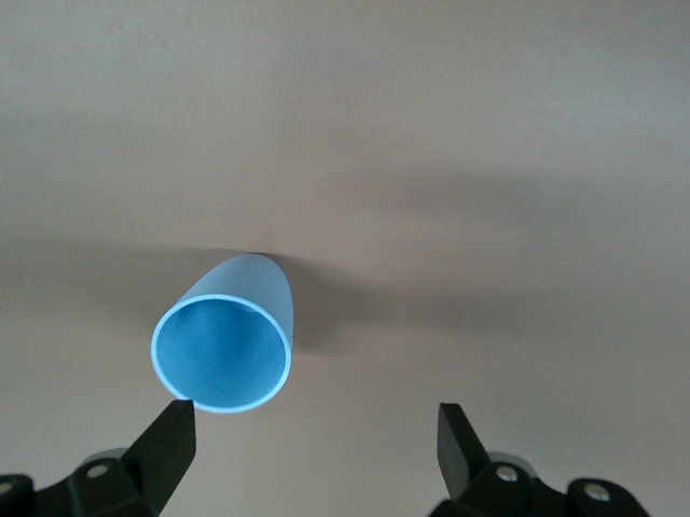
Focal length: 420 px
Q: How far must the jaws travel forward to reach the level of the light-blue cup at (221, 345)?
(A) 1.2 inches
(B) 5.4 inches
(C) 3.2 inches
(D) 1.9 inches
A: B
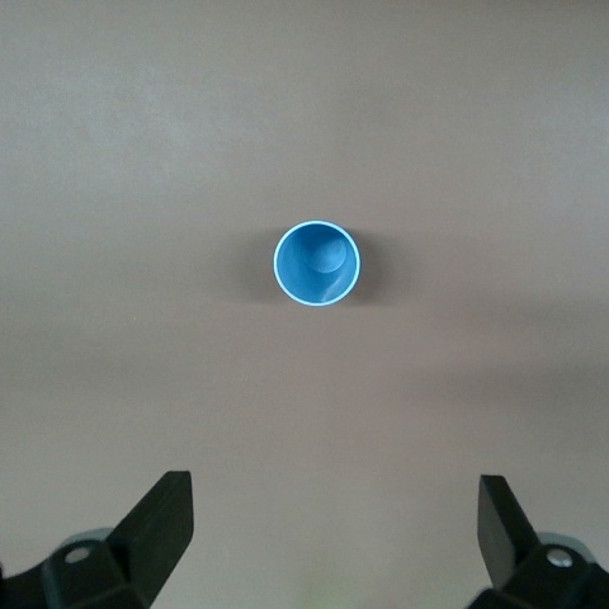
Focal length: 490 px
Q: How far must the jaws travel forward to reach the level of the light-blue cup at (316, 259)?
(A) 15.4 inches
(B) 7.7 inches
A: A
